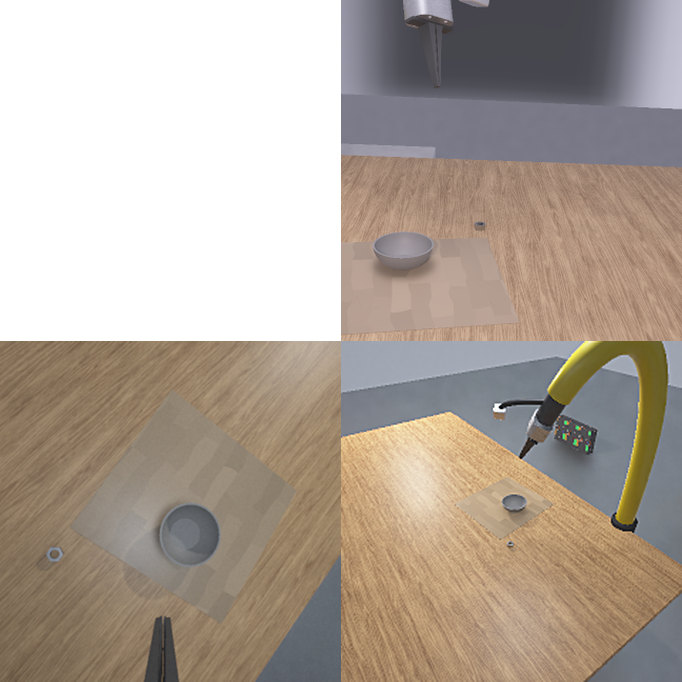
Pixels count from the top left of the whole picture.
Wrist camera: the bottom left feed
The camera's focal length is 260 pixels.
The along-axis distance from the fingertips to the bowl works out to 27.2cm.
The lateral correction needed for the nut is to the left.
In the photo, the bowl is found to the right of the gripper.
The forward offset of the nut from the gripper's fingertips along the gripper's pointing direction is 21.6cm.
